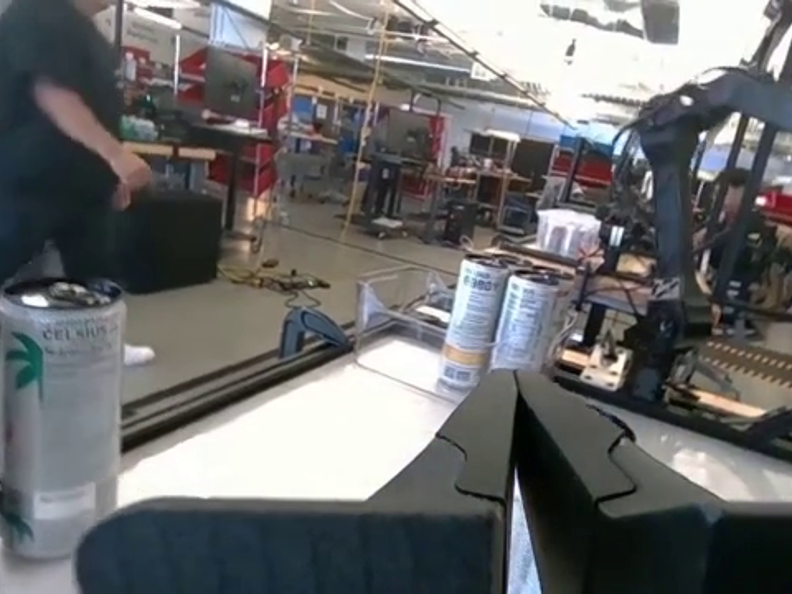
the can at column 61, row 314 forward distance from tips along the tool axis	16 centimetres
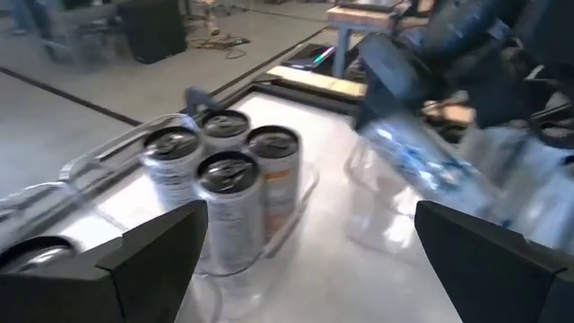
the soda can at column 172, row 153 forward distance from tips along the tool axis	16 centimetres
